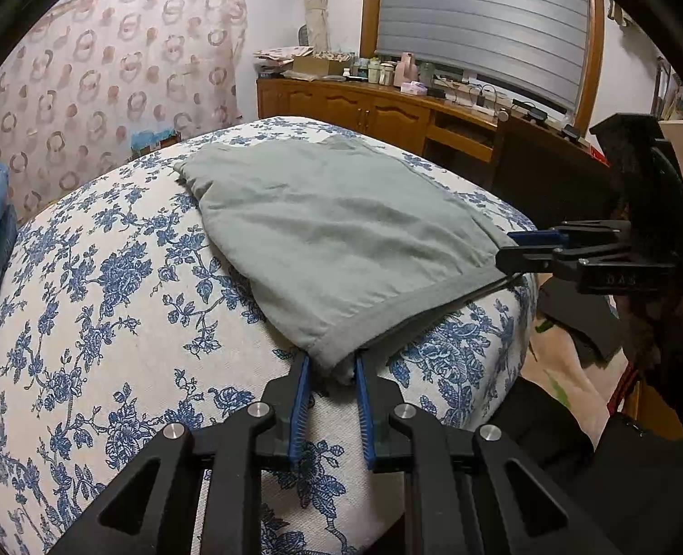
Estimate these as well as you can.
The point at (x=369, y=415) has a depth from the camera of 0.079 meters.
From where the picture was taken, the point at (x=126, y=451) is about 0.079 meters away.
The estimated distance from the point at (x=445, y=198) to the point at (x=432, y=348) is 0.151 meters.
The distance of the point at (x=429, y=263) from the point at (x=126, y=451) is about 0.194 meters.
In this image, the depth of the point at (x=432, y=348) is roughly 0.137 meters.
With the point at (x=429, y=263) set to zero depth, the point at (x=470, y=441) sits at -0.103 meters.
